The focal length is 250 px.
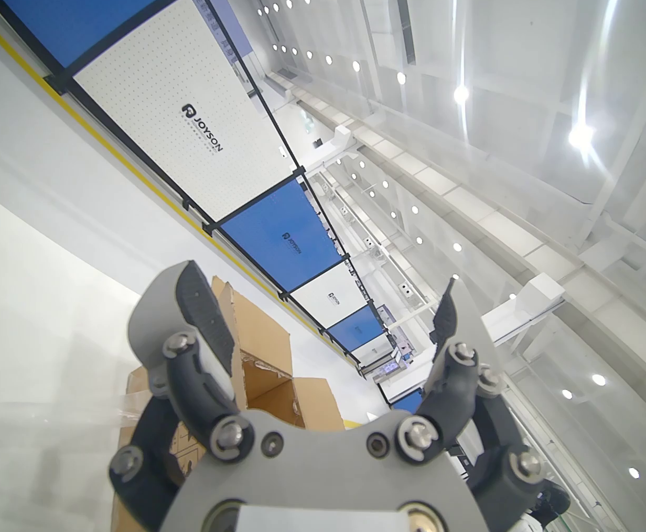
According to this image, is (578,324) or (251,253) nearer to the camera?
(251,253)

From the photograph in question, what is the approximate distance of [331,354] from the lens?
4511 mm

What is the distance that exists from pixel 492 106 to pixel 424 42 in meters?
2.717

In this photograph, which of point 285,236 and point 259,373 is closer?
point 259,373

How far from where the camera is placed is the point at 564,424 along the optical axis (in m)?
7.401

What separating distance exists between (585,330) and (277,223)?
27.655ft

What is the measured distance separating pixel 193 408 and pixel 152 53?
7.811 feet

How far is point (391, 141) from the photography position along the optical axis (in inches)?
403.71

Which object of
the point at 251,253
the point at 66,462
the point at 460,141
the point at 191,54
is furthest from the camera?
the point at 460,141

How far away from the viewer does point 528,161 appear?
6.631 meters

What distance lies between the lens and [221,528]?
6.4 cm

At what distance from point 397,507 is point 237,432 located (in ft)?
0.168

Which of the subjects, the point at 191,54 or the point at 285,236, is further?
the point at 285,236

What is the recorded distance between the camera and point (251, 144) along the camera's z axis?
87.38 inches

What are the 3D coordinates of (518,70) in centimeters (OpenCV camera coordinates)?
(472.7, -474.6, 557.1)

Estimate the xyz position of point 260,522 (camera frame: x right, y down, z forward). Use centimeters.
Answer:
(-1.6, 6.6, 6.0)

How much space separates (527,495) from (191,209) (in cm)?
287.3

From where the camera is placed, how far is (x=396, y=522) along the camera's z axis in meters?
0.059

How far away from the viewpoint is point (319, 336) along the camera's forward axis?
14.558ft

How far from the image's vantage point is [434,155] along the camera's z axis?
8.989m

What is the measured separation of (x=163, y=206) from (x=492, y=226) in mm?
8576

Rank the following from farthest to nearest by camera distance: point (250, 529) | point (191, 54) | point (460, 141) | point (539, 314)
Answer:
point (460, 141)
point (539, 314)
point (191, 54)
point (250, 529)

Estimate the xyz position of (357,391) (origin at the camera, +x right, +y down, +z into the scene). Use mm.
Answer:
(675, 2462, 4834)
